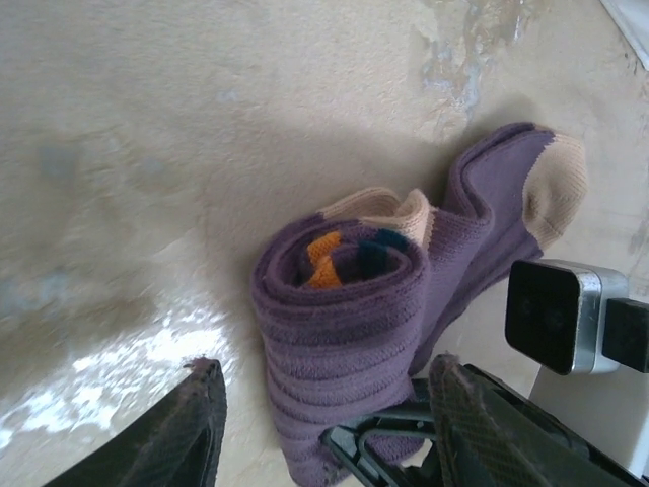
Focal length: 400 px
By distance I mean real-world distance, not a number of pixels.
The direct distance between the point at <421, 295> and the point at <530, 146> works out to 12.7 centimeters.
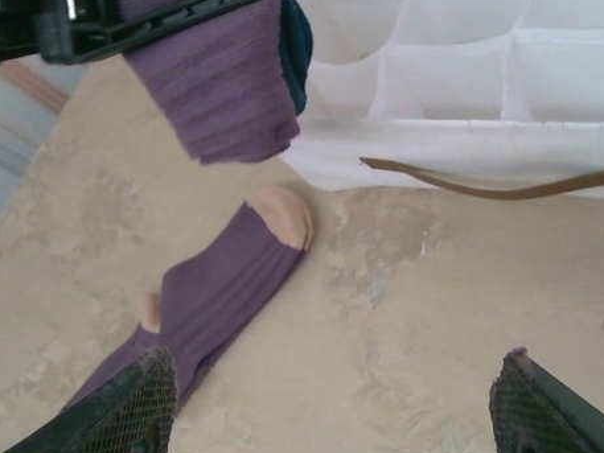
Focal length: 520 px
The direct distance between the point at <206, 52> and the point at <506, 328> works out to 22.7 centimeters.
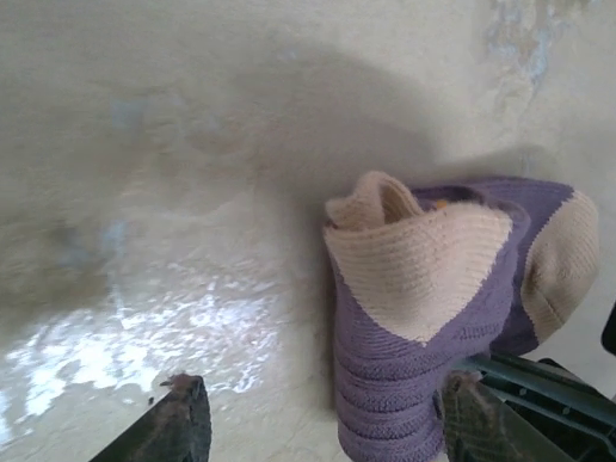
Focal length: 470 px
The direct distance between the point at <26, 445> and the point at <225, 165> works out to 8.3 centimeters.
